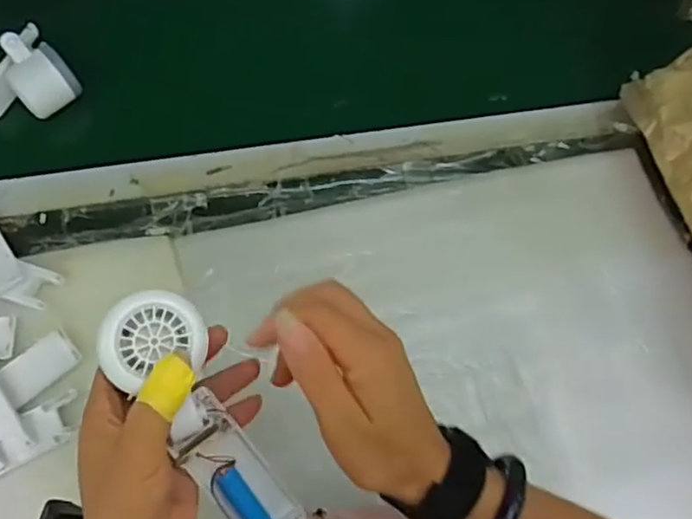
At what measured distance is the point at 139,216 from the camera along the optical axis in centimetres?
62.6

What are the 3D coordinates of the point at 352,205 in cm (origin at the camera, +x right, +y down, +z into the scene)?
(0.5, -5.5, 64.4)

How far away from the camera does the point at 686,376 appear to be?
641 mm

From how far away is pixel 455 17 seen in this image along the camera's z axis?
0.773m

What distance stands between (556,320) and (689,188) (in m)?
0.171

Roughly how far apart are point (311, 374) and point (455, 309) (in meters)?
0.319

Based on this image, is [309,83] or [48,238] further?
[309,83]

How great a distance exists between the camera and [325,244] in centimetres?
62.1

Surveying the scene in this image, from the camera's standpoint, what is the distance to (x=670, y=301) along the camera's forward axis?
0.640 meters

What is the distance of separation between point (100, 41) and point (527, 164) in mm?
548

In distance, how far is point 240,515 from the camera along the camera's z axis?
1.234ft

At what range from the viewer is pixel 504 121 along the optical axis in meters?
0.692

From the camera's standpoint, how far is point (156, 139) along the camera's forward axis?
33.25 inches

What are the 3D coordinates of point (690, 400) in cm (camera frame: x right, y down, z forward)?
(33.4, 13.7, 63.8)

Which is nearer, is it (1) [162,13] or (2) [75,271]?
(2) [75,271]

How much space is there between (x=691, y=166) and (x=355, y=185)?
0.312 m

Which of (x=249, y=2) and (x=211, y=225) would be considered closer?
(x=211, y=225)

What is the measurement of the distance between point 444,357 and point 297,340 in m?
0.307

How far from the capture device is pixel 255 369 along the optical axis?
14.74 inches

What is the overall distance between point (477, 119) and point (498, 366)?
10.69 inches

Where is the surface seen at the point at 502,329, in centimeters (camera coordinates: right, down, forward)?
(14.9, 6.7, 61.7)
